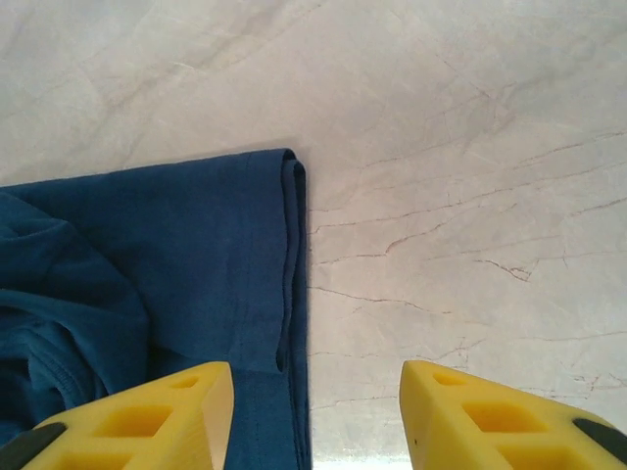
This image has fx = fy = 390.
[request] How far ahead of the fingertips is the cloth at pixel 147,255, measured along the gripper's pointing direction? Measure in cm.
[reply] Looks like 11.5 centimetres.
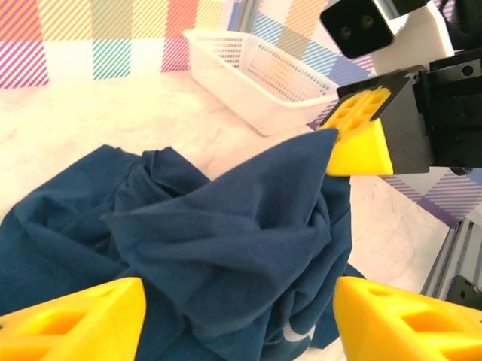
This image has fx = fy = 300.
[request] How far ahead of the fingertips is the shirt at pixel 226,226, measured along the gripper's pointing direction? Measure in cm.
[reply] Looks like 7.8 centimetres.
